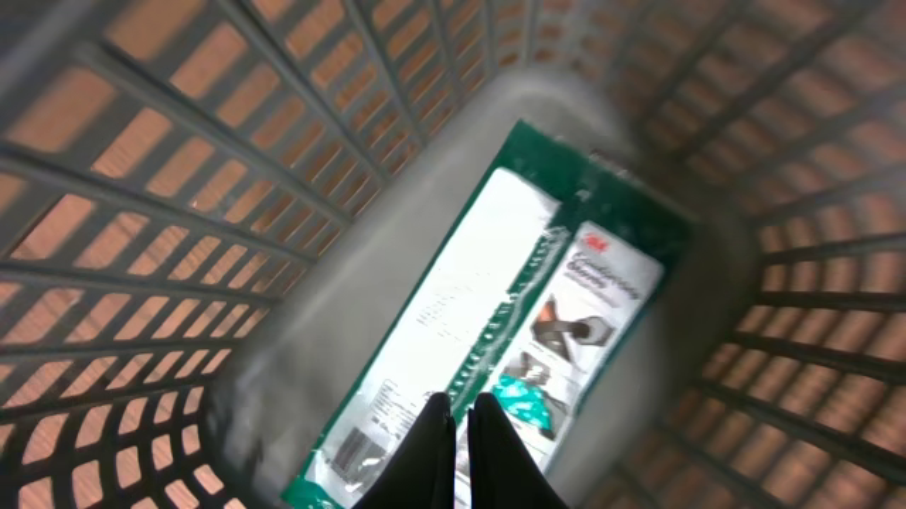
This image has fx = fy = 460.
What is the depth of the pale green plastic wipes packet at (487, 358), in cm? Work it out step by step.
Real size: about 13.3 cm
Edge pixels: (403, 306), (577, 415)
Size in the image = sqrt((577 - 403)^2 + (415 - 306)^2) = 205 px
Depth = focal length * real size / size in the image = 460 * 13.3 / 205 = 29.8 cm
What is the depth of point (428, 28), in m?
0.223
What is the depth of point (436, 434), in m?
0.076
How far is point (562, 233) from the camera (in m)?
0.306
